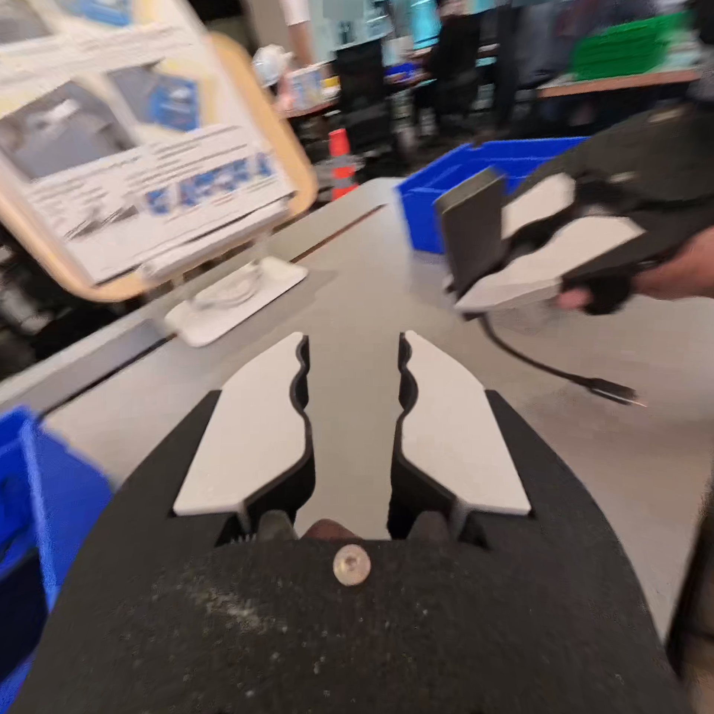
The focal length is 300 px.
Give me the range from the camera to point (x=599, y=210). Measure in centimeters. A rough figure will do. ~18 cm
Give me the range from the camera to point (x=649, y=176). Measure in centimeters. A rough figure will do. ~15 cm
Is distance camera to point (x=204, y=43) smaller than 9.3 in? no
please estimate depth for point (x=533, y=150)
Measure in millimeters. ~474 mm
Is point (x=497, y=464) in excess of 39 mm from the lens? yes
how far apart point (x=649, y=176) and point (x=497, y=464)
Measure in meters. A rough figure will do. ~0.18 m
